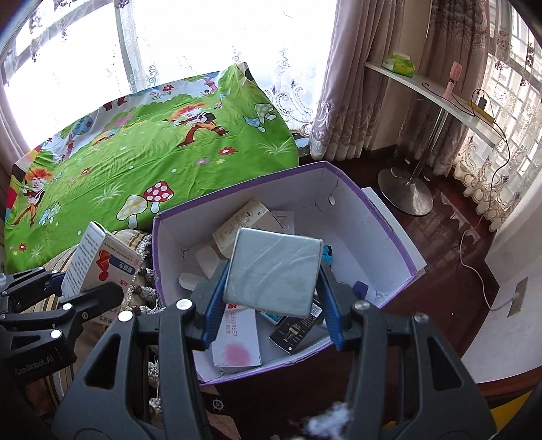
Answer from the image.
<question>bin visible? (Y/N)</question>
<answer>Y</answer>
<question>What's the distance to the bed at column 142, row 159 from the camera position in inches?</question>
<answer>15.0 inches</answer>
